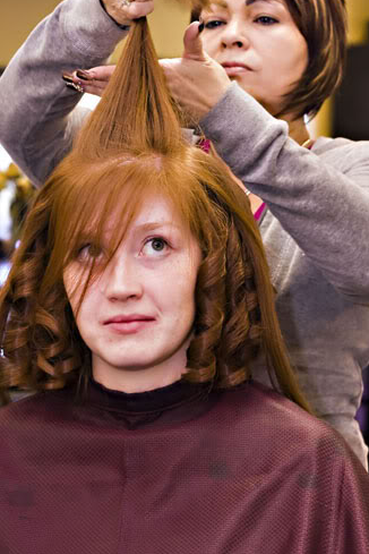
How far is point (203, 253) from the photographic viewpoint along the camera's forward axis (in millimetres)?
1109

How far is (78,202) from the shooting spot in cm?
108

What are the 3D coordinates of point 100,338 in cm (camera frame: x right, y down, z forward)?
(-9, 7, 108)

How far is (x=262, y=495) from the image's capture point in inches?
42.2

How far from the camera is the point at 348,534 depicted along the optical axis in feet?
3.49

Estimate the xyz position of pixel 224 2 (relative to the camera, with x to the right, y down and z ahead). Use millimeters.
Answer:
(52, -354, 1245)

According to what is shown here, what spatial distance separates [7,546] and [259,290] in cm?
41

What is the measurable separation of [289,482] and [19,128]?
542 mm

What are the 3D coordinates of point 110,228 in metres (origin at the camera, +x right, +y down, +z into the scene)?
(-0.08, -0.05, 1.06)

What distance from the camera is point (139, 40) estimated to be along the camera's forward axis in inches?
40.8

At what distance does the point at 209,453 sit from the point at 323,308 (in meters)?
0.25

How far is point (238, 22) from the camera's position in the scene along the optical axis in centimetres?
125

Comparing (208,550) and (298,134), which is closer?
(208,550)

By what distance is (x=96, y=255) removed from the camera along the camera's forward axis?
107cm

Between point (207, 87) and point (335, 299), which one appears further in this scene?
point (335, 299)

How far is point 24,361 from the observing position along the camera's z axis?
118 centimetres

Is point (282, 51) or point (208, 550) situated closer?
point (208, 550)

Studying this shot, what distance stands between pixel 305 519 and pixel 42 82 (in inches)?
23.1

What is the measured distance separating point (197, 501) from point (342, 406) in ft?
0.83

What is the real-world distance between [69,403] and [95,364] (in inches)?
2.6

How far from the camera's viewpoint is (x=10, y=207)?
8.89 ft
